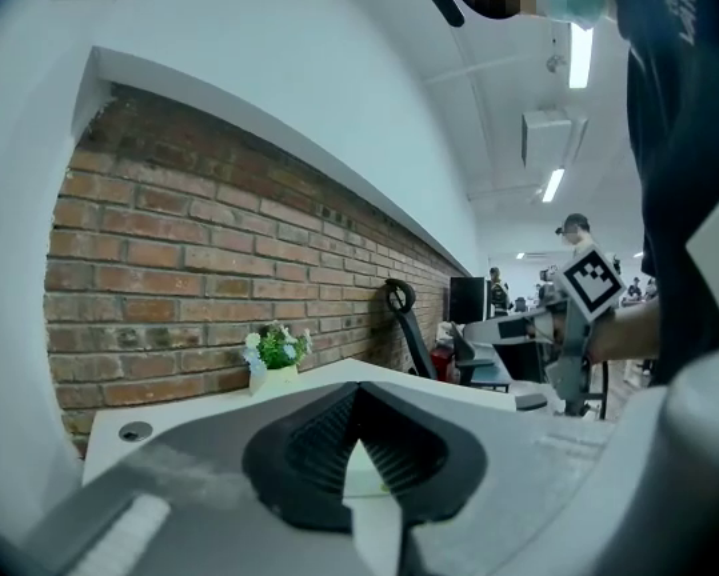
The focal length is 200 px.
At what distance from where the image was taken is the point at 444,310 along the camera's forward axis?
2.124m

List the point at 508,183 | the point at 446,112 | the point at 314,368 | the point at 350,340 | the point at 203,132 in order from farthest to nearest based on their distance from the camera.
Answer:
the point at 508,183 → the point at 446,112 → the point at 350,340 → the point at 314,368 → the point at 203,132

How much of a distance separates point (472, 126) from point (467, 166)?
0.919 meters

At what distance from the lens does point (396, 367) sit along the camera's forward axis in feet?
3.856

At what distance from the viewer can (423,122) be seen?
4.056 feet

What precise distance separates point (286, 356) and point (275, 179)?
19.57 inches

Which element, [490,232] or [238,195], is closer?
[238,195]

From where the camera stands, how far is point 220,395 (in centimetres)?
39.9

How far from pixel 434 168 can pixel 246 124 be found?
4.703ft

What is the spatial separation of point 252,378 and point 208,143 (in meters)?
0.592

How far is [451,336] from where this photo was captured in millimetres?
1771

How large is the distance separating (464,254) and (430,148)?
153.3cm

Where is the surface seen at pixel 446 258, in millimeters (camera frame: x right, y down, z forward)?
(937, -319, 2069)

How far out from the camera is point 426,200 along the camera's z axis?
3.836 feet

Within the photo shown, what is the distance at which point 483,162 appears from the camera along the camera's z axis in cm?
258.9

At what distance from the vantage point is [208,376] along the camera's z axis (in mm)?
386

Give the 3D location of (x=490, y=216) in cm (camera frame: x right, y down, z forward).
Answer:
(281.2, -150.3, 375.3)

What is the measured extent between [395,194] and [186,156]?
0.753 m

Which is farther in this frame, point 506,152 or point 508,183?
point 508,183

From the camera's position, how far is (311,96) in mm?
414

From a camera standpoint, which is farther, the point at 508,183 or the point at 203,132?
the point at 508,183

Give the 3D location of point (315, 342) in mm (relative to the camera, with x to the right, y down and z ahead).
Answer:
(-148, 185, 664)

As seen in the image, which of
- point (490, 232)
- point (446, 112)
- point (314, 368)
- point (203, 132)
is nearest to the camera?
point (203, 132)
